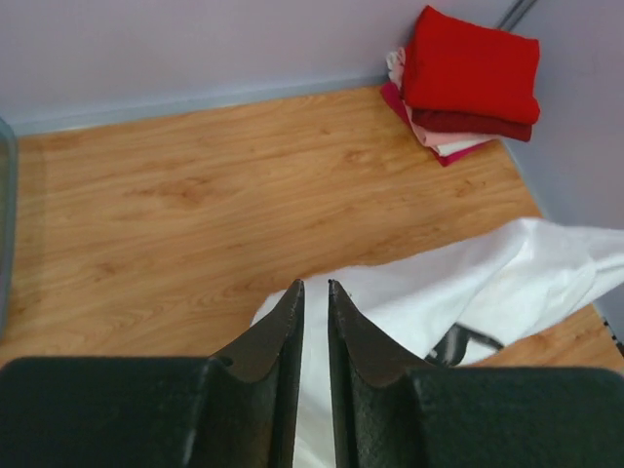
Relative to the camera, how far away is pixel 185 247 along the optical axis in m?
0.582

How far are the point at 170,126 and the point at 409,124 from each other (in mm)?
461

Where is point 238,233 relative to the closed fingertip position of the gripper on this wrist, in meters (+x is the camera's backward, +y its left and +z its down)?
(-0.463, 0.128, -0.026)

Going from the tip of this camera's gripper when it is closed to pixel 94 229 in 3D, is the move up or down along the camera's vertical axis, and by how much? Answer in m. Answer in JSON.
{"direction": "up", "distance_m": 0.031}

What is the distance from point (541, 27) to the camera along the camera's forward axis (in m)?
0.758

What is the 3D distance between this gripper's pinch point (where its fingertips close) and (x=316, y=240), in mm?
494

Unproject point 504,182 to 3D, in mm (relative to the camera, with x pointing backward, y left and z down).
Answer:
(-803, -395, -115)

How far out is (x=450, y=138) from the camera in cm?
74.0

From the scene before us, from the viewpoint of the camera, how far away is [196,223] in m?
0.600

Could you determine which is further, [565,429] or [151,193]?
[151,193]

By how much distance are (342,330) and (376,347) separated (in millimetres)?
13

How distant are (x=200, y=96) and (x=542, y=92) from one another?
694 mm

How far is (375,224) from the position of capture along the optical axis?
26.93 inches

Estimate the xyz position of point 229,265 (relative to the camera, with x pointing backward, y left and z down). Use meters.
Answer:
(-0.590, 0.138, 0.045)

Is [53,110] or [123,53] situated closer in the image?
[123,53]

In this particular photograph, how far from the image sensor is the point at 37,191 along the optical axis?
55.4cm

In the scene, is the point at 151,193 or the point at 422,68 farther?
the point at 422,68

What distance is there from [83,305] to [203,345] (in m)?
0.172

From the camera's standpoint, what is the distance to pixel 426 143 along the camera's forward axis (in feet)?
2.397

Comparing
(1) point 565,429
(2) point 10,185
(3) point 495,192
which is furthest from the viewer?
(3) point 495,192

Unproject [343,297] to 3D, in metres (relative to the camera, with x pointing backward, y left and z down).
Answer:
(-0.118, -0.008, 0.019)

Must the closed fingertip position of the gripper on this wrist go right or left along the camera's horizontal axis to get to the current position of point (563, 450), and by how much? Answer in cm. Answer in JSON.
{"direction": "right", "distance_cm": 2.0}

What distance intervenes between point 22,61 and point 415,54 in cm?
60.4

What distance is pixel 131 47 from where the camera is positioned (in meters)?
0.542

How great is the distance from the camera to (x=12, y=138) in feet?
1.676

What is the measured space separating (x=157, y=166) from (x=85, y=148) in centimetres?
11.1

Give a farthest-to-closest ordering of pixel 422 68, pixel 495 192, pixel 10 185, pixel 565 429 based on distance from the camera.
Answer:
pixel 495 192 > pixel 422 68 > pixel 10 185 > pixel 565 429
